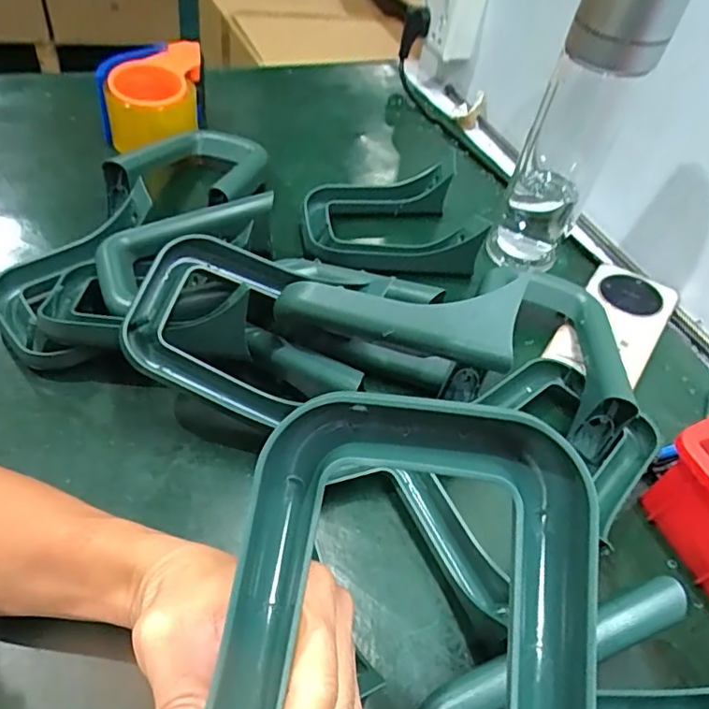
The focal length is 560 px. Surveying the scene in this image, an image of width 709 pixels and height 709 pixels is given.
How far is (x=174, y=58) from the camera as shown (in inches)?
25.53

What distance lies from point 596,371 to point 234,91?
59.8cm

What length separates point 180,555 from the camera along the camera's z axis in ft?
0.776

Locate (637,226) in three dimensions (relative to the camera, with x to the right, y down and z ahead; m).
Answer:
(0.274, -0.121, 0.590)

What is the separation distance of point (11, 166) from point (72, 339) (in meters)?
0.312

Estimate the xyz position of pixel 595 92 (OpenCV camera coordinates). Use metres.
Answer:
(0.197, -0.214, 0.511)

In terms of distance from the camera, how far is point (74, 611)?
24.5 cm

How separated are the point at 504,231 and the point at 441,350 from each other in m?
0.294

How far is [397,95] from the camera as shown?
82.4 centimetres

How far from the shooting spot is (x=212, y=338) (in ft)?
1.275

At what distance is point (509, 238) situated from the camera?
23.83 inches

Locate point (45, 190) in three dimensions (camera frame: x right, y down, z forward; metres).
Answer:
(-0.323, -0.168, 0.580)

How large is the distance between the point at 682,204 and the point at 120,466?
0.526 metres

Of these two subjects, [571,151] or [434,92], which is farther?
[434,92]

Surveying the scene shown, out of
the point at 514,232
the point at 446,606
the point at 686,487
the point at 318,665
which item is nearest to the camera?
the point at 318,665

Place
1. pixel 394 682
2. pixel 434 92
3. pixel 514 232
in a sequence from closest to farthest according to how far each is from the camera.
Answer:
pixel 394 682
pixel 514 232
pixel 434 92

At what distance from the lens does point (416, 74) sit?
0.905m

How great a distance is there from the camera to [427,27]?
821 mm

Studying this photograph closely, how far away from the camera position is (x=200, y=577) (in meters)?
0.213

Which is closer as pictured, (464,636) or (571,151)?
(464,636)

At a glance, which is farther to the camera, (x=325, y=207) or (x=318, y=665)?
(x=325, y=207)

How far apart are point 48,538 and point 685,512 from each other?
37.9 cm

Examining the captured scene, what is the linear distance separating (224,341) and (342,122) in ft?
1.574
